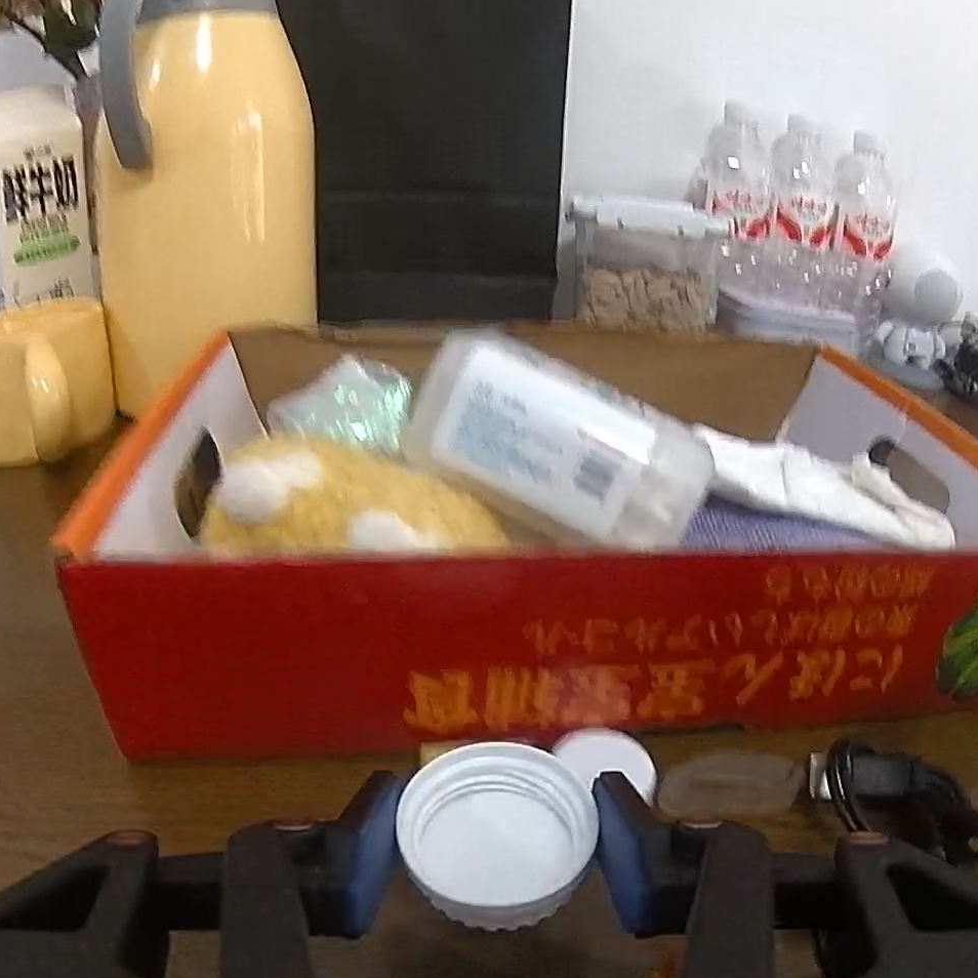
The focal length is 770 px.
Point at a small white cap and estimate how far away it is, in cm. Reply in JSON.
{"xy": [594, 751], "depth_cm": 20.9}
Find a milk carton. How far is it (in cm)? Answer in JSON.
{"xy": [30, 155], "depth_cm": 38.6}
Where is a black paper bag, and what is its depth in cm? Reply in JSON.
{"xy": [434, 53], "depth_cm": 43.5}
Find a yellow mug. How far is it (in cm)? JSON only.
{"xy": [35, 363], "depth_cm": 33.0}
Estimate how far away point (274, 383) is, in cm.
36.5
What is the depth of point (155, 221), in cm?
35.8
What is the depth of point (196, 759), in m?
0.206
